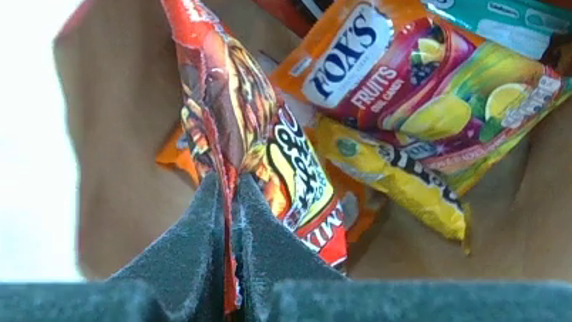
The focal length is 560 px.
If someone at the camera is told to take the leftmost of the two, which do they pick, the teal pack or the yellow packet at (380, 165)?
the yellow packet
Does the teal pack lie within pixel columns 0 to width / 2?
no
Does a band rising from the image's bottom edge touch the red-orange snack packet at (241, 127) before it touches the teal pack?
yes
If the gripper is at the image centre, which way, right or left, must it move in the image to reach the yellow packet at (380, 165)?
right
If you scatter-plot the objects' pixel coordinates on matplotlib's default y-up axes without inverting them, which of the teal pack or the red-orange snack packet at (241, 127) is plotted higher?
the red-orange snack packet
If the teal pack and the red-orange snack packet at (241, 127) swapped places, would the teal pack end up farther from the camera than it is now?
no
